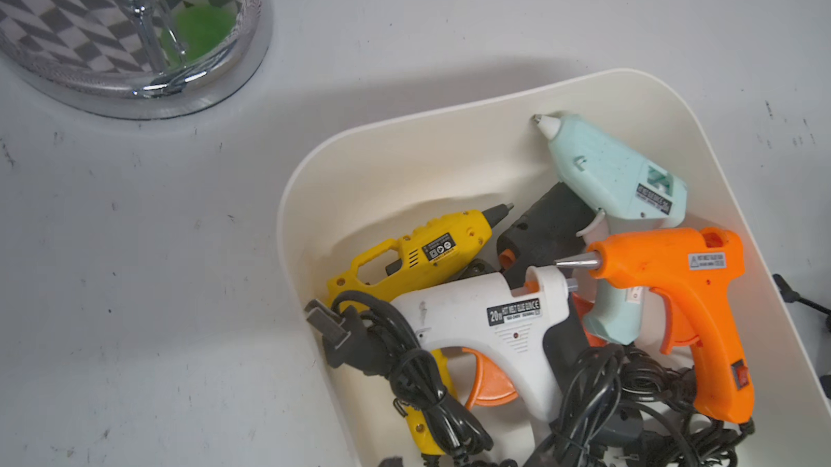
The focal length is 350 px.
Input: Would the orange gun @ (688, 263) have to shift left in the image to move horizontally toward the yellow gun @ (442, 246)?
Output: yes
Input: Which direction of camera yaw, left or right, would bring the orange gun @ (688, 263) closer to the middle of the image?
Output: right
